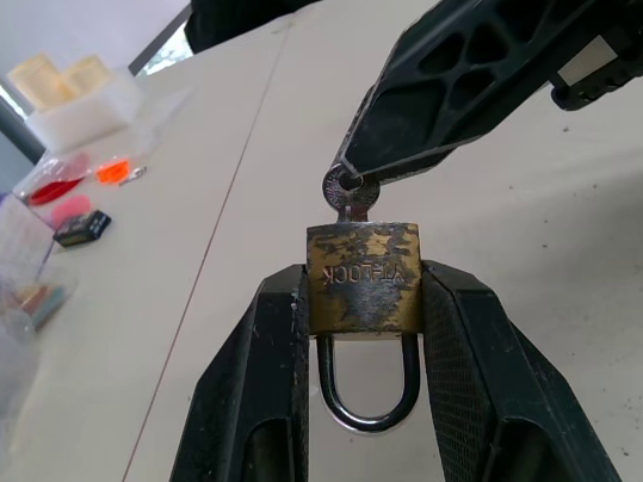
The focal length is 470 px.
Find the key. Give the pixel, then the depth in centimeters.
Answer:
(350, 189), 9.9 centimeters

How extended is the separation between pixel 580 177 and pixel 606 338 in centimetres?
9.1

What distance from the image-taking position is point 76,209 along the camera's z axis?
0.435 m

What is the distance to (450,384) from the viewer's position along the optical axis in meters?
0.073

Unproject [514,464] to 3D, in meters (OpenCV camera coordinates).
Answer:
(0.025, 0.029, 0.060)

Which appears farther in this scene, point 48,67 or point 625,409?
point 48,67

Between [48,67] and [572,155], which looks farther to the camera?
[48,67]

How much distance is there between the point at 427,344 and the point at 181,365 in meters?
0.199

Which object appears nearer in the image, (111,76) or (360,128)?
(360,128)

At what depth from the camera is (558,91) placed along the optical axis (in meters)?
0.124

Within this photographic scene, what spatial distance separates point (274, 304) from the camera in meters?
0.077

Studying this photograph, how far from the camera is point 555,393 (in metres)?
0.062

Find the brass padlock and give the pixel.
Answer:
[362, 278]

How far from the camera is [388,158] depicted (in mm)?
97

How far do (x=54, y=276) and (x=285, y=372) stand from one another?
1.246ft

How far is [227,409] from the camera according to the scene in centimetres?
6.1

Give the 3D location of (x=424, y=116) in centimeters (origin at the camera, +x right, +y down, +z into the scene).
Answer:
(2.0, -2.5, 9.2)

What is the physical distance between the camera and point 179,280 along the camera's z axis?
1.020ft

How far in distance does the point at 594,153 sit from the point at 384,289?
0.199 m
